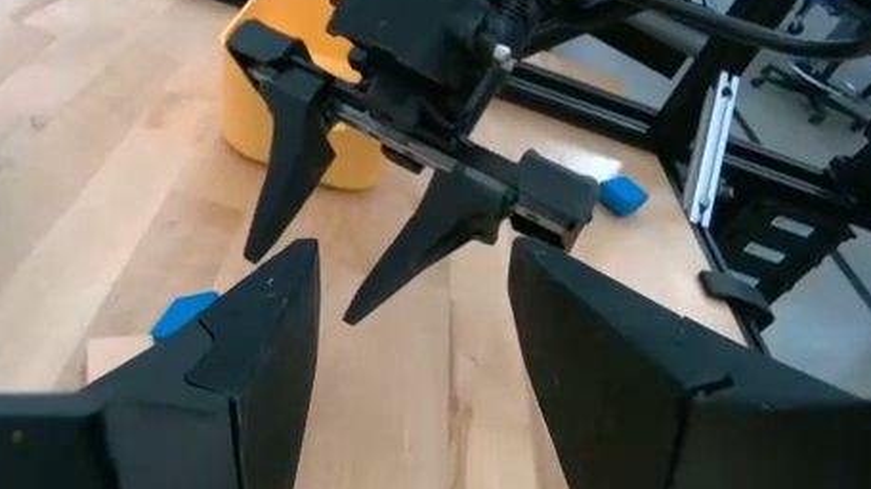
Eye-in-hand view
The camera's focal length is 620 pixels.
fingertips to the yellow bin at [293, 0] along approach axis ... 44.1 centimetres
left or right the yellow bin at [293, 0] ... Left
